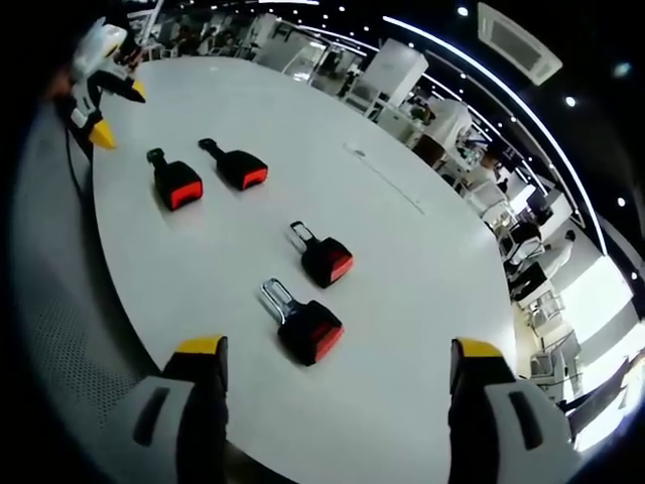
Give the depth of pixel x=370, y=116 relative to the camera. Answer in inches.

Approx. 110.2 inches

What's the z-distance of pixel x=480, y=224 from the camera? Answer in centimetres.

Approx. 86.8 centimetres

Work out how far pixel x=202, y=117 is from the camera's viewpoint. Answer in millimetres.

Approx. 348 millimetres

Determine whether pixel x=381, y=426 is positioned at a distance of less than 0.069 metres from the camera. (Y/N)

N

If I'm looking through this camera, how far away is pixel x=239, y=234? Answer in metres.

Approx. 0.229 metres

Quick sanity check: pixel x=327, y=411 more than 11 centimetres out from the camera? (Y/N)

Y

